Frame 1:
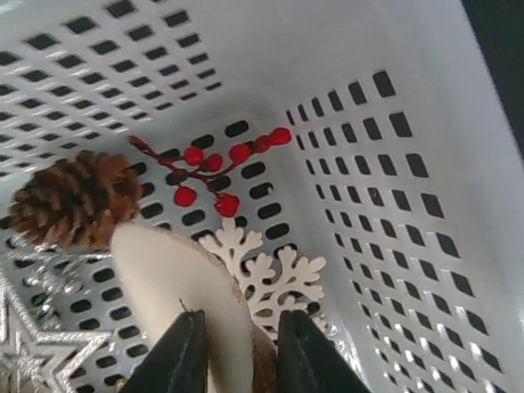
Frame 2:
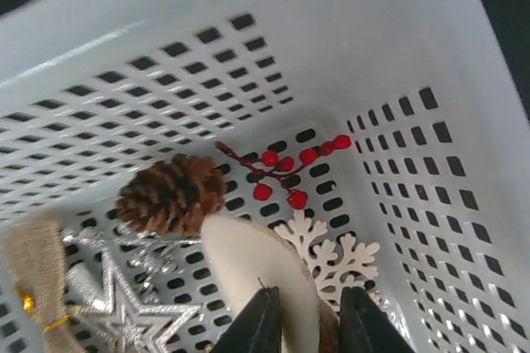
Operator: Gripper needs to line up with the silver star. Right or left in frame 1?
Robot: Left
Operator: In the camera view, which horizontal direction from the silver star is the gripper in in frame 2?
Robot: Right
